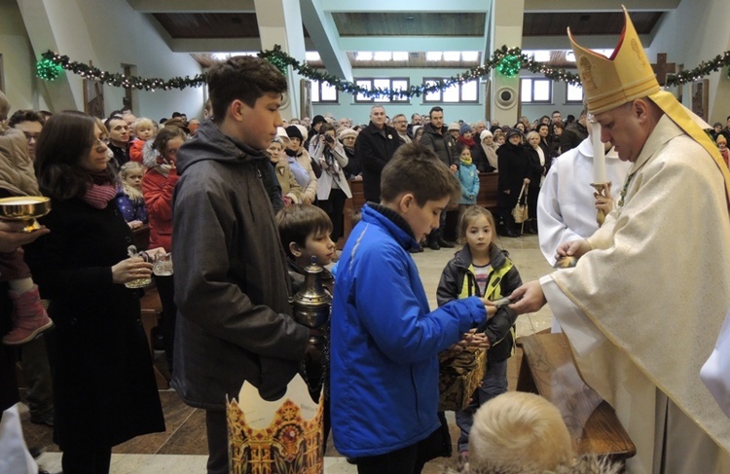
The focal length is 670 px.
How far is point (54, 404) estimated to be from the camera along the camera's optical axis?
2.43 meters

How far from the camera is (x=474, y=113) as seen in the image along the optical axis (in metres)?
22.9

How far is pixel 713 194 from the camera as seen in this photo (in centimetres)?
197

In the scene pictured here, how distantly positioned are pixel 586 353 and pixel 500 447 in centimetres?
79

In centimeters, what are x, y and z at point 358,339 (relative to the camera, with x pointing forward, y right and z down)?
(192, -2, 29)

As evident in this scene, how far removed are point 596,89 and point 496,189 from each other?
7843mm

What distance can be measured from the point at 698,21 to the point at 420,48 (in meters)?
7.52

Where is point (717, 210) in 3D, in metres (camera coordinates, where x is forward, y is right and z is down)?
(1.96, 1.04, -0.08)

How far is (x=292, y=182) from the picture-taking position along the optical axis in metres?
5.57

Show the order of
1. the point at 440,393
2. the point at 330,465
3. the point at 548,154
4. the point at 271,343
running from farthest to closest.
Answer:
the point at 548,154
the point at 330,465
the point at 440,393
the point at 271,343

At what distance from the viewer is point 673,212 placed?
1.95m

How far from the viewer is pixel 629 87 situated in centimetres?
216

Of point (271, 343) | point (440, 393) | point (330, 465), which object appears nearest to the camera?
point (271, 343)

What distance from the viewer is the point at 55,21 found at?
1255 cm

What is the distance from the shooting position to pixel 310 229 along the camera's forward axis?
2.79m

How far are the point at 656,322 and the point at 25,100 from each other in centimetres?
1408

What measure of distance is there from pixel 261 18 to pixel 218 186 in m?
10.8

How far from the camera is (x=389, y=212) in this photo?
1.98 metres

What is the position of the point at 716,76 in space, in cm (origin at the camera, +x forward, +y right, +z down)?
(1324, 700, -319)

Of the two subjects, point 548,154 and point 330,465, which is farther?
point 548,154

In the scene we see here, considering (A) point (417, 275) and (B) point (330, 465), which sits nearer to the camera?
(A) point (417, 275)

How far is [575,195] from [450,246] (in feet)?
17.1
